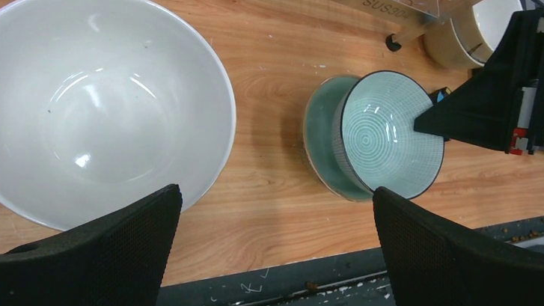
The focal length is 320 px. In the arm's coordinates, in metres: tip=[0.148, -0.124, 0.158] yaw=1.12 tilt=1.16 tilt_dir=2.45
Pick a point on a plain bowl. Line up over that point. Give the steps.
Plain bowl: pixel (95, 104)
Going straight down, the gripper lands at: (192, 207)
Error right in the image ≈ -0.084 m
Error up in the image ≈ 0.075 m
Image right, in the arm's axes = (cos(yaw), sin(yaw)) = (cos(1.12), sin(1.12)) = (0.436, 0.900)
Image up, in the arm's axes = (-sin(yaw), cos(yaw)) = (-0.900, 0.436)
Move = error right × image right + error up × image up = -0.084 × (0.436, 0.900) + 0.075 × (-0.900, 0.436) = (-0.104, -0.043) m
Target = tip + move = (0.148, -0.124) + (-0.104, -0.043) = (0.044, -0.167) m
Length of the move = √((-0.104)² + (-0.043)²) = 0.113 m
Already lined up (within 0.02 m)? 0.113 ≥ 0.02, so no
